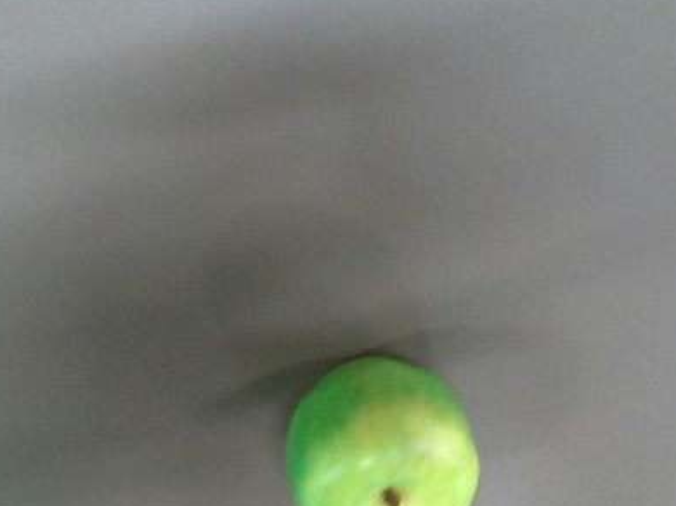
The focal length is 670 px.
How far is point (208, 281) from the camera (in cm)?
28.0
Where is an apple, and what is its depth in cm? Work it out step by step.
Position in the image: (382, 449)
Opposite edges: (288, 458), (477, 458)
Apparent size = 477 - 288 = 189 px
Real size ≈ 7.7 cm
Depth = focal length × real size / apparent size = 670 × 7.7 / 189 = 27.3 cm
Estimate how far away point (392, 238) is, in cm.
27.8
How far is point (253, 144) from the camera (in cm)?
25.2
